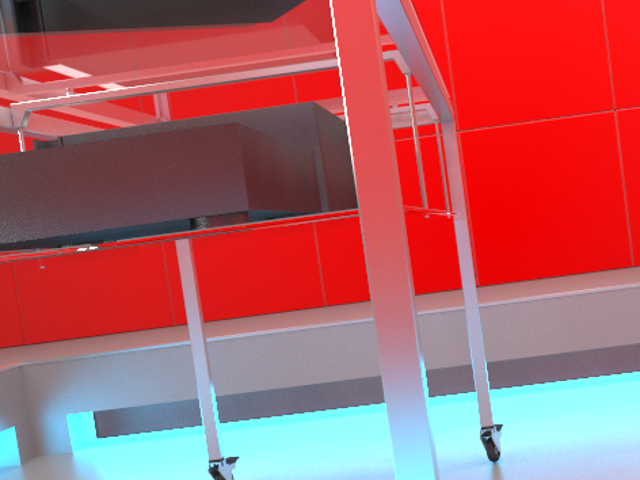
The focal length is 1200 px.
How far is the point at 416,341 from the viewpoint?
2.37 feet

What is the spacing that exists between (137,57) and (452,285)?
2592 millimetres

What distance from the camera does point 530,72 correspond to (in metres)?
3.80

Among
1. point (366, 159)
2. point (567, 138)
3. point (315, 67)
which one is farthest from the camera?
point (567, 138)

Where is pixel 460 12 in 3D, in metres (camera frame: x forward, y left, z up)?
(3.83, -0.44, 0.71)

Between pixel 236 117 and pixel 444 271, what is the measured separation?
2.36 meters

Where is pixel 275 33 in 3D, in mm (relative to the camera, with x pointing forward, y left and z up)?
(1303, 45, 217)

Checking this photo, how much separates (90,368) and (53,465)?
29cm

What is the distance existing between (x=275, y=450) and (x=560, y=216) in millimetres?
1462

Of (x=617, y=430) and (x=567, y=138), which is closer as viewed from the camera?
(x=617, y=430)

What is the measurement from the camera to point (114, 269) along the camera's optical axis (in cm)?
401

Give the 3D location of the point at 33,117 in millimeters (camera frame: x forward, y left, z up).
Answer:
(1629, 370, 157)

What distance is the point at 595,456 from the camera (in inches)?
85.6

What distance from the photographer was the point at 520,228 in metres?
3.81

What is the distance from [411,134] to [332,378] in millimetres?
1059

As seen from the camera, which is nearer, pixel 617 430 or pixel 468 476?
pixel 468 476

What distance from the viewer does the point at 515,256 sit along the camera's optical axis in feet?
12.5

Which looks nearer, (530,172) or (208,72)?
(208,72)

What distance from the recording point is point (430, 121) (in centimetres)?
224

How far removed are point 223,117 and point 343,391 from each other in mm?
1839

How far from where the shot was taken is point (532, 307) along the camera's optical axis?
3.02 metres

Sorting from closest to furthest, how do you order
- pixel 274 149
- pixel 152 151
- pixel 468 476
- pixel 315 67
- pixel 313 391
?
pixel 152 151 → pixel 274 149 → pixel 315 67 → pixel 468 476 → pixel 313 391

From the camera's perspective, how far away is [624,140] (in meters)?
3.76
